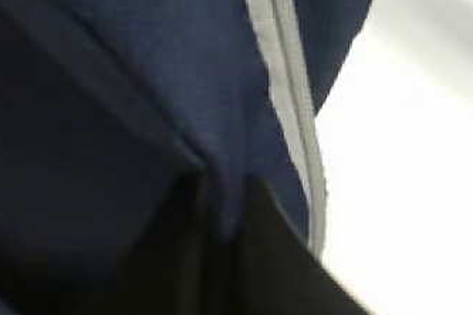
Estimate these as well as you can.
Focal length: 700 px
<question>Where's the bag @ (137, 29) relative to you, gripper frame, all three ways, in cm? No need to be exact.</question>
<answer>Left: 1 cm, then up: 4 cm, then back: 0 cm</answer>
